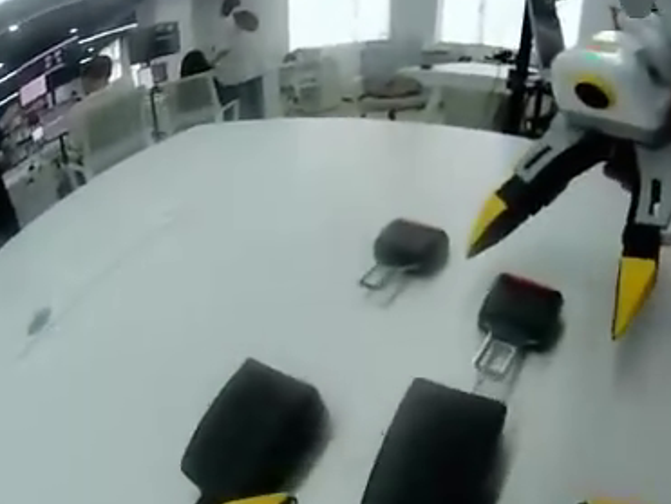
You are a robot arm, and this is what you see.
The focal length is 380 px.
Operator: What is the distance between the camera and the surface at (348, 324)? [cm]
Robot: 26.3 centimetres
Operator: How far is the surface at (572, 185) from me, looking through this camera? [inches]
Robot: 17.5 inches
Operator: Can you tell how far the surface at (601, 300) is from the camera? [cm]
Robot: 24.8 centimetres
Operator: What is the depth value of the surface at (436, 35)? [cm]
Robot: 445.3 centimetres
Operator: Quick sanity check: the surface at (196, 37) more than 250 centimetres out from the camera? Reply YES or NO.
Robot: YES
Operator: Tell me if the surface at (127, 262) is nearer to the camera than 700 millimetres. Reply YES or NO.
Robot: YES
